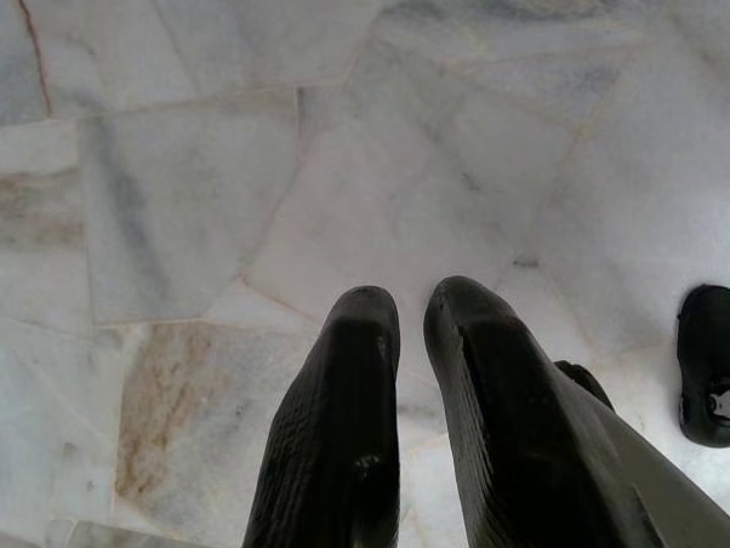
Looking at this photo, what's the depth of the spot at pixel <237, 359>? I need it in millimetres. 716 mm
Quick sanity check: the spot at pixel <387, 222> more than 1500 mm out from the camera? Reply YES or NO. NO
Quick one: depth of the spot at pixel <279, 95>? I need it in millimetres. 707 mm
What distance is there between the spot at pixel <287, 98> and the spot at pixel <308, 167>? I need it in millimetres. 106 mm
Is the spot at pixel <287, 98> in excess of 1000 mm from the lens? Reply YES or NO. NO
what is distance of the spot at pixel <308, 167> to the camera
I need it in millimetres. 697 mm
